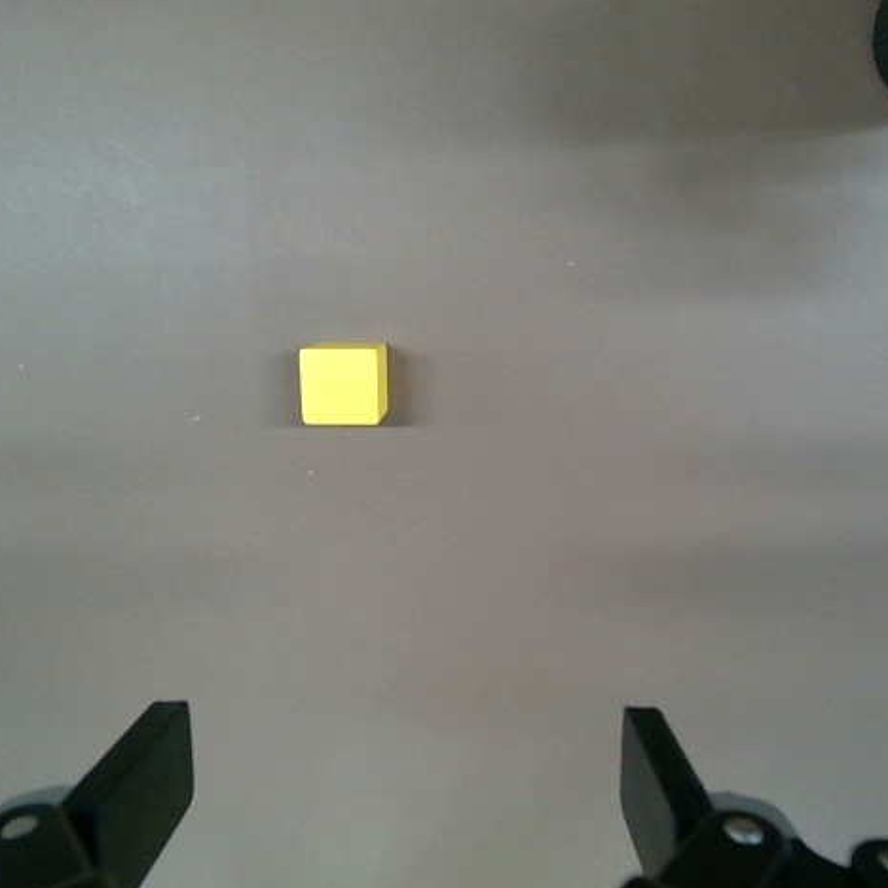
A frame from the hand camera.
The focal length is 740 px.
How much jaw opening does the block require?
Looks like 59 mm.

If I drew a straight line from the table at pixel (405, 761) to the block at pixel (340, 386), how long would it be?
Looks like 315 mm.

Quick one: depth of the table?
The depth is 588 mm.

